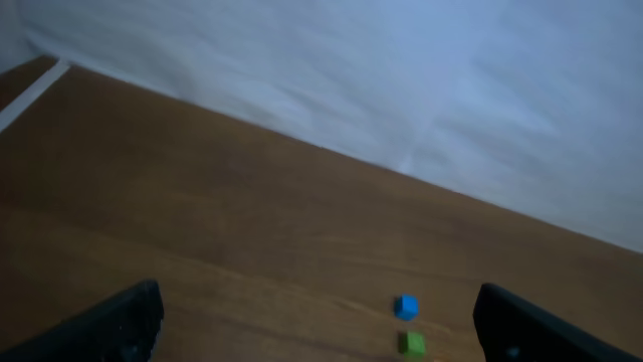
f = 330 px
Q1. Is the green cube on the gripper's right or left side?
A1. right

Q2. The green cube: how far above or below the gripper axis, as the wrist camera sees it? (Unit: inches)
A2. 13.2 down

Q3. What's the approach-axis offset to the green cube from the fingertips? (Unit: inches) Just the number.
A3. 9.9

